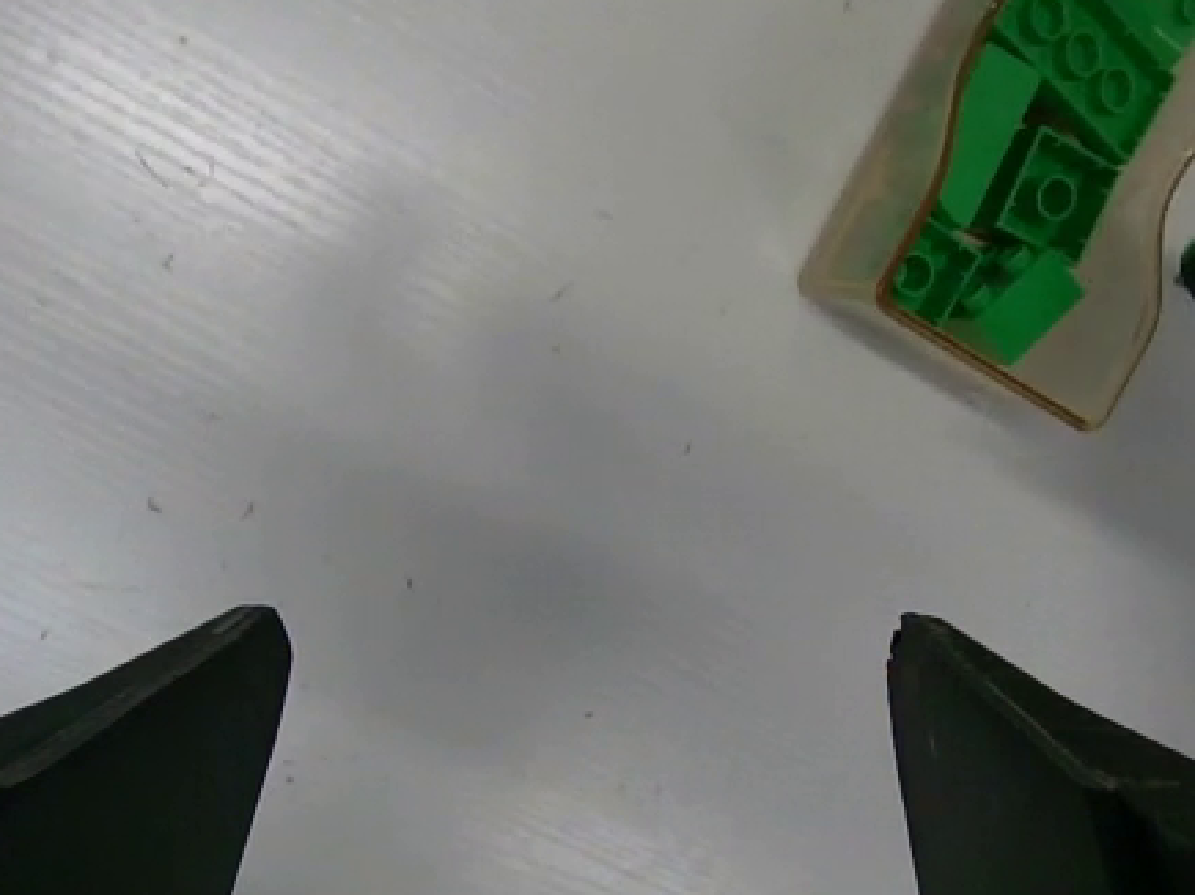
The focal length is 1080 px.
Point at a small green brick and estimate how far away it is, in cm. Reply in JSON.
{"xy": [1061, 190], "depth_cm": 32.3}
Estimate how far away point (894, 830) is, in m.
0.389
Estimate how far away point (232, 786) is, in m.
0.131
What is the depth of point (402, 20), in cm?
29.2
